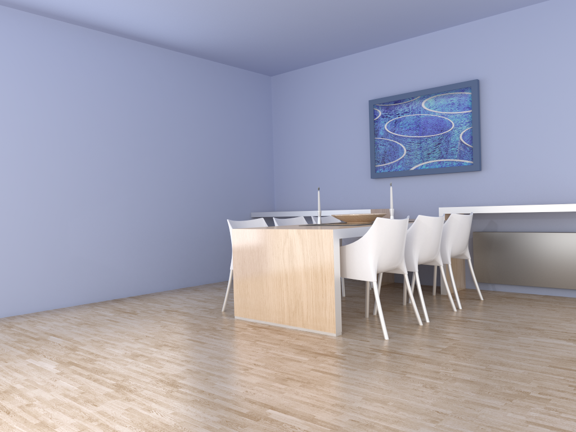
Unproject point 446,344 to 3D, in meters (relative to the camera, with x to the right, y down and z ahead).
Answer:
(0.97, 0.79, 3.07)

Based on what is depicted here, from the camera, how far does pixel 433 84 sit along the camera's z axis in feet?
17.4

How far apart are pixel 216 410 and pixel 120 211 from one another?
11.2 ft

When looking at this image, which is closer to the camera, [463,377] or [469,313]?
[463,377]

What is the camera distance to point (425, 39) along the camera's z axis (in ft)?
17.5

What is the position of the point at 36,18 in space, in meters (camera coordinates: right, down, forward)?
(-2.29, -1.79, 4.53)

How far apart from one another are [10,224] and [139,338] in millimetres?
1831

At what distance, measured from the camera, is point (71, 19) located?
467 cm

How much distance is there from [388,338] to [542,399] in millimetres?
1159

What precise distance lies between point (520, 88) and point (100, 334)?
425 centimetres

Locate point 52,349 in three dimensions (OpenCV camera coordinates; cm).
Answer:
(-152, 86, 321)

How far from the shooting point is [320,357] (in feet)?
9.44

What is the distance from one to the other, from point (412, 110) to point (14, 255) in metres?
4.15

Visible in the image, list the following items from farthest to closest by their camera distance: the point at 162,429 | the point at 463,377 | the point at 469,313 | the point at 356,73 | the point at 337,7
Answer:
the point at 356,73 → the point at 337,7 → the point at 469,313 → the point at 463,377 → the point at 162,429

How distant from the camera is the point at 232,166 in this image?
248 inches

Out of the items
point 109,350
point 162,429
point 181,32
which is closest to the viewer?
point 162,429

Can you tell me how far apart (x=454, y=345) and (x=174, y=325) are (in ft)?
6.64

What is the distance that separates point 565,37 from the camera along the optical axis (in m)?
4.46

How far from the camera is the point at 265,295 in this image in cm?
376

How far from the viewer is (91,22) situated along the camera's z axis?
4.76 metres

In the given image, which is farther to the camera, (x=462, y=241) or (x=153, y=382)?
(x=462, y=241)

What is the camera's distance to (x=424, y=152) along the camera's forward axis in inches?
209

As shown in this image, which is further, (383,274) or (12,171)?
(383,274)
